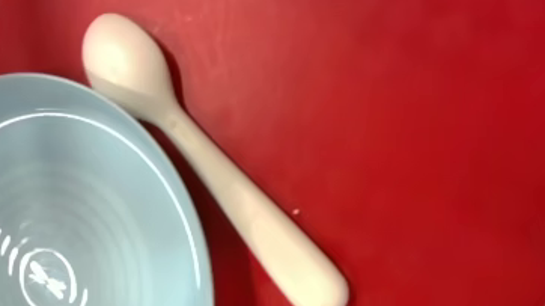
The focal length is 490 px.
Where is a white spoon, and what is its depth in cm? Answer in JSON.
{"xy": [127, 71], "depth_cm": 20.0}
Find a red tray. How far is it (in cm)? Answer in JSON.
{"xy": [462, 103], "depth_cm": 16.9}
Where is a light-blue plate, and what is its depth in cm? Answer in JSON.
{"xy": [44, 258], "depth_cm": 23.4}
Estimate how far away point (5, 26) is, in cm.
23.2
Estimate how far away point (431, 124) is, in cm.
17.3
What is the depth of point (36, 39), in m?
0.227
